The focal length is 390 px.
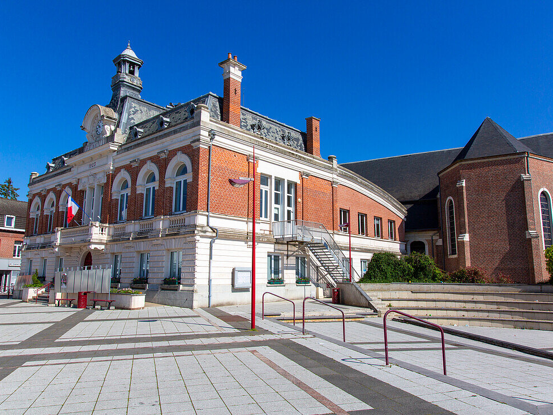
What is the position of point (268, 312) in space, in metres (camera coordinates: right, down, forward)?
(-0.36, 4.42, 16.56)

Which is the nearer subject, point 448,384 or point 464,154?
point 448,384

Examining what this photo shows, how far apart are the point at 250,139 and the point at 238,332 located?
12720mm

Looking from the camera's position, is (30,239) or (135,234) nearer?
(135,234)

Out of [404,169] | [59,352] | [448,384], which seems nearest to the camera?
[448,384]

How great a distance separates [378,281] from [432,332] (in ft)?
24.9

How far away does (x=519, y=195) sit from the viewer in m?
26.1

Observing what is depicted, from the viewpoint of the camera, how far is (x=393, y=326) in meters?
15.1

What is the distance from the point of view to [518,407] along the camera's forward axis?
5766 millimetres

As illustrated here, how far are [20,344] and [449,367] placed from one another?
1062 cm

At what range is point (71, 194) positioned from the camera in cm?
3036

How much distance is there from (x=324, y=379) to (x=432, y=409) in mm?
2099

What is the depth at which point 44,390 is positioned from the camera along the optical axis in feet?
21.4

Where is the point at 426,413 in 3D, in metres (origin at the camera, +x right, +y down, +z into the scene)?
(2.13, 2.93, 5.60)

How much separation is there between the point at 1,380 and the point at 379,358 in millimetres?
7490

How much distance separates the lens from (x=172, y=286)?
64.8ft

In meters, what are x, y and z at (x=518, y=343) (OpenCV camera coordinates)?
(7.88, 4.42, 12.81)

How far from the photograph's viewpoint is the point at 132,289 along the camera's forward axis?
21.4m

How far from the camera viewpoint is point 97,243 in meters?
24.6

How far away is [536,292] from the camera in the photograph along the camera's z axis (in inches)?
759

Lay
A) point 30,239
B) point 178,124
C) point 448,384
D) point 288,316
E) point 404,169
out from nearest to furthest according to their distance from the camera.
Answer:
point 448,384 → point 288,316 → point 178,124 → point 30,239 → point 404,169

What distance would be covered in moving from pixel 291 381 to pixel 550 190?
2755 cm

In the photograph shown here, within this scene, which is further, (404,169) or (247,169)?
(404,169)
